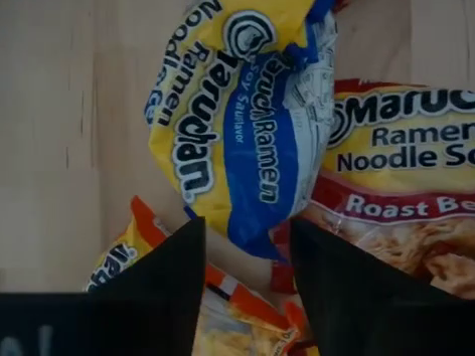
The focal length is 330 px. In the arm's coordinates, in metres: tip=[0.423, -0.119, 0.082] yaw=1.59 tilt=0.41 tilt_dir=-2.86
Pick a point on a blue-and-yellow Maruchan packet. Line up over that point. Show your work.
Blue-and-yellow Maruchan packet: pixel (240, 105)
Going straight down, the gripper lands at: (254, 234)
Error right in the picture ≈ -0.005 m
Error up in the picture ≈ 0.047 m
Picture right, in the arm's axes = (cos(yaw), sin(yaw)) = (cos(1.59), sin(1.59)) = (-0.019, 1.000)
Picture up, in the arm's axes = (-sin(yaw), cos(yaw)) = (-1.000, -0.019)
Move = error right * picture right + error up * picture up = -0.005 * (-0.019, 1.000) + 0.047 * (-1.000, -0.019) = (-0.047, -0.006) m
New position = tip + move = (0.423, -0.119) + (-0.047, -0.006) = (0.376, -0.125) m
Distance to move = sqrt((-0.047)^2 + (-0.006)^2) = 0.047 m
Lined up already (within 0.02 m)? 0.047 >= 0.02, so no
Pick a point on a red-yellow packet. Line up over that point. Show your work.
Red-yellow packet: pixel (243, 326)
Going straight down, the gripper lands at: (254, 234)
Error right in the picture ≈ -0.007 m
Error up in the picture ≈ -0.051 m
Picture right, in the arm's axes = (cos(yaw), sin(yaw)) = (cos(1.59), sin(1.59)) = (-0.019, 1.000)
Picture up, in the arm's axes = (-sin(yaw), cos(yaw)) = (-1.000, -0.019)
Move = error right * picture right + error up * picture up = -0.007 * (-0.019, 1.000) + (-0.051) * (-1.000, -0.019) = (0.051, -0.006) m
New position = tip + move = (0.423, -0.119) + (0.051, -0.006) = (0.474, -0.125) m
Distance to move = sqrt(0.051^2 + (-0.006)^2) = 0.051 m
Lined up already (within 0.02 m)? 0.051 >= 0.02, so no
